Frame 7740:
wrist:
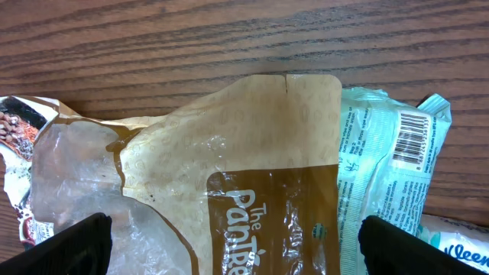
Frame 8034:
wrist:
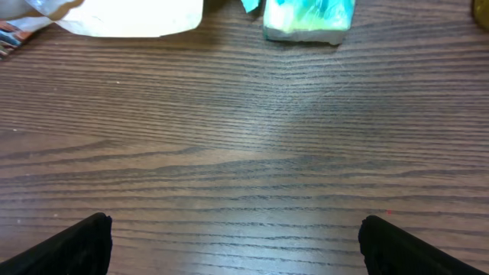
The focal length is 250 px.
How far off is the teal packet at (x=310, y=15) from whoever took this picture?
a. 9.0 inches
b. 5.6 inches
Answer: b
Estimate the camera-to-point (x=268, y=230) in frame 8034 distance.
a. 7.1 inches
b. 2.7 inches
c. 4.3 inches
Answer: a
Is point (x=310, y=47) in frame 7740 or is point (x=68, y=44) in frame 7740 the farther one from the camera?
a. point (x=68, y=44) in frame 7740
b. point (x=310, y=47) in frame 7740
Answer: a
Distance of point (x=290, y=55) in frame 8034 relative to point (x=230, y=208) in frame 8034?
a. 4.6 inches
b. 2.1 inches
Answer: a
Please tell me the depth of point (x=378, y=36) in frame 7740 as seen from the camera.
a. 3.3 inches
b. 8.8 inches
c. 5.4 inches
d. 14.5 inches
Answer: c
